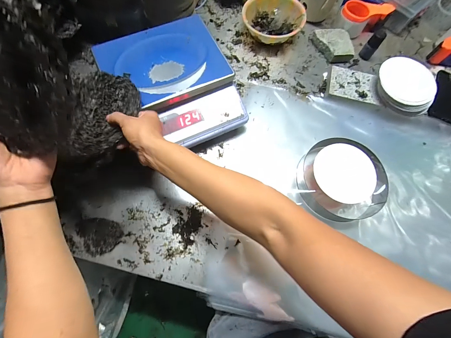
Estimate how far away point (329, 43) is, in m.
0.63
